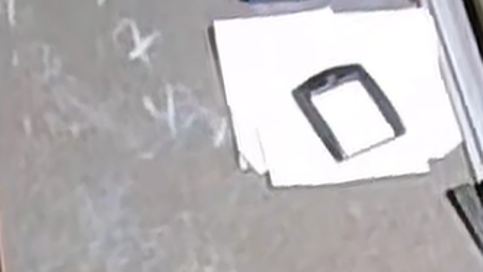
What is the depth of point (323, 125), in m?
0.645
